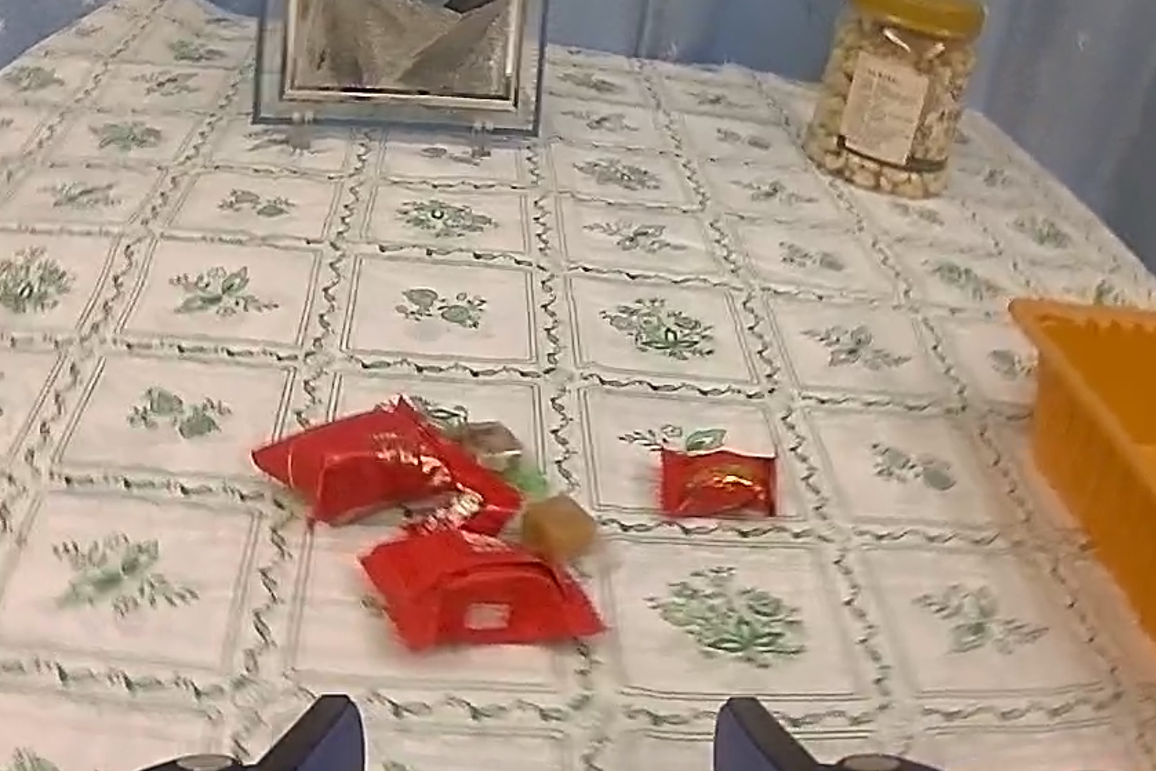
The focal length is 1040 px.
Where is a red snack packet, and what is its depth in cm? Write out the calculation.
Position in the image: (450, 586)
Opposite edges: (379, 590), (571, 579)
Span in the image = √((571 − 379)² + (590 − 579)²) = 192 px
True span ≈ 6.0 cm
Distance = focal length × true span ÷ span in the image = 1040 × 6.0 ÷ 192 = 32.5 cm
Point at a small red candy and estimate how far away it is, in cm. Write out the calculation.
Position in the image: (719, 482)
Opposite edges: (661, 483), (774, 483)
Span in the image = 774 − 661 = 113 px
True span ≈ 4.2 cm
Distance = focal length × true span ÷ span in the image = 1040 × 4.2 ÷ 113 = 38.7 cm
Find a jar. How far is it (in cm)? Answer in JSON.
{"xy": [902, 46], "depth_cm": 60.3}
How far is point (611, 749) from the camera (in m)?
0.298
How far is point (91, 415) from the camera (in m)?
0.378
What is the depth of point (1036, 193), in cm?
70.6
